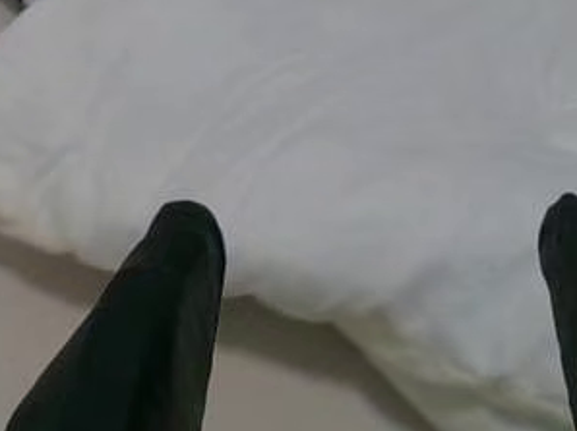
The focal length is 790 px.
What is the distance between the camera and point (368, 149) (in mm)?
295

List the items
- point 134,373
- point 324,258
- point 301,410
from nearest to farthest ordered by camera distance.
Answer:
1. point 134,373
2. point 324,258
3. point 301,410

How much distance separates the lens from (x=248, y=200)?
28.0 centimetres

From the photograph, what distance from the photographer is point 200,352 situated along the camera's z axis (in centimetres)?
9.2

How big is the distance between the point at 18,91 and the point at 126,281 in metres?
0.265

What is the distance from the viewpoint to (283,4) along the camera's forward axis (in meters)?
0.355

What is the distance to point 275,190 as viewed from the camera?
0.924ft

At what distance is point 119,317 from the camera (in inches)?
3.10

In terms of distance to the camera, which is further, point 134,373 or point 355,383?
point 355,383

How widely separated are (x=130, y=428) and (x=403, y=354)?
0.205 meters

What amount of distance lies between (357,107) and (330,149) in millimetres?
29

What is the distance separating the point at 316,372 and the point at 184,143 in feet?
0.340

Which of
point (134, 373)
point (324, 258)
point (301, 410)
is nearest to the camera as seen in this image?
point (134, 373)

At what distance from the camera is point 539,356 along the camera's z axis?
237 mm

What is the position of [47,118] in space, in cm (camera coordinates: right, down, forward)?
(-9.6, -3.9, 31.6)

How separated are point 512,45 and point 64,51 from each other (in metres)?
0.199

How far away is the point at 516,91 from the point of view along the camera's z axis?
0.330m

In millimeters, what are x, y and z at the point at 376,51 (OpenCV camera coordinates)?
(39, -72, 340)

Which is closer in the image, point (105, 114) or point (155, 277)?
point (155, 277)

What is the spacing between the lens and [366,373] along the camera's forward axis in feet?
1.035

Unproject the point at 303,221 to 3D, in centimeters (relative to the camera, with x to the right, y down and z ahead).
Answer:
(0.5, 0.2, 27.1)

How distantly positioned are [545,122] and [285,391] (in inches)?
5.90

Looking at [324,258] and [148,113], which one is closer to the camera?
[324,258]
